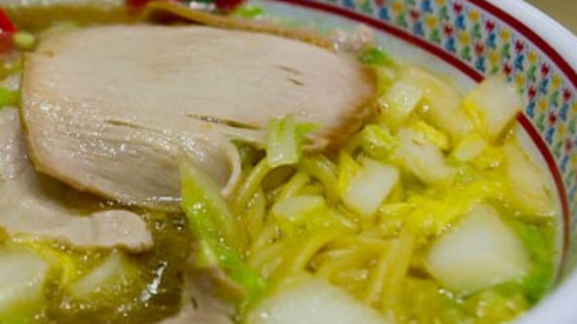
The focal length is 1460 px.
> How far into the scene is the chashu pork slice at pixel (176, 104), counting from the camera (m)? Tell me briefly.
From the lens, the chashu pork slice at pixel (176, 104) is about 0.260 m away.
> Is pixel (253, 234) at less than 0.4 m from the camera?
Yep.
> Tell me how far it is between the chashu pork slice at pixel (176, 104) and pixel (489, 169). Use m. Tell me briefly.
The distance separating the chashu pork slice at pixel (176, 104) and pixel (489, 169) is roughly 0.055 m.
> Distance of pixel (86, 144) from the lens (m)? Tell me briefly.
From where the picture was taken, pixel (86, 144) is about 0.251 m away.
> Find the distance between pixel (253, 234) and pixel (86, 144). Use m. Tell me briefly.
The distance of pixel (253, 234) from pixel (86, 144) is about 0.033 m.
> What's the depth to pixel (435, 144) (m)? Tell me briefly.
Seen from the camera, pixel (435, 144) lies at a depth of 0.260 m.
